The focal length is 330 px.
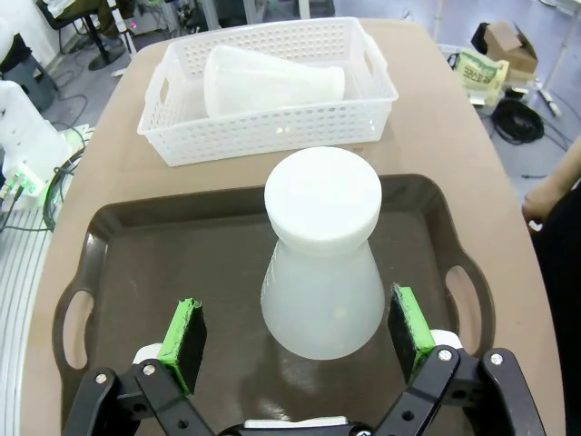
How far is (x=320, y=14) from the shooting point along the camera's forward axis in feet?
7.680

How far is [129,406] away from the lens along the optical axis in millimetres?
82

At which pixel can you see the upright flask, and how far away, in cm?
(322, 263), 14.9 cm

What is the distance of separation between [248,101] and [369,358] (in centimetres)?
31.9

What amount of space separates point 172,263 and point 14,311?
1.524 ft

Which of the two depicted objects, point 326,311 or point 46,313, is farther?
point 46,313

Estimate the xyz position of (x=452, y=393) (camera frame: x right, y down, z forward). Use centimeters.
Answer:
(4.9, 5.2, 8.3)

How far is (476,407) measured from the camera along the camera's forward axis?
0.080 metres

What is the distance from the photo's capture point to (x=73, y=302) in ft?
0.987

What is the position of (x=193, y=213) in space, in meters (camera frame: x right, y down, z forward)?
(-0.104, -0.012, 0.338)

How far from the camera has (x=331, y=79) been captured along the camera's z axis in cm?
37.3

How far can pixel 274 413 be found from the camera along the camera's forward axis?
0.790 feet

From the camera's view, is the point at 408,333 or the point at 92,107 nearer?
the point at 408,333

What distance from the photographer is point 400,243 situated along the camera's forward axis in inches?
12.06

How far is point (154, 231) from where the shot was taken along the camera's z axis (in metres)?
0.342

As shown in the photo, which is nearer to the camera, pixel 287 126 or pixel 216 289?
pixel 216 289

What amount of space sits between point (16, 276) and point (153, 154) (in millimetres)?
439

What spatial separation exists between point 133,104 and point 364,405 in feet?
1.736

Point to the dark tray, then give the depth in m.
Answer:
[182, 246], 0.328 m
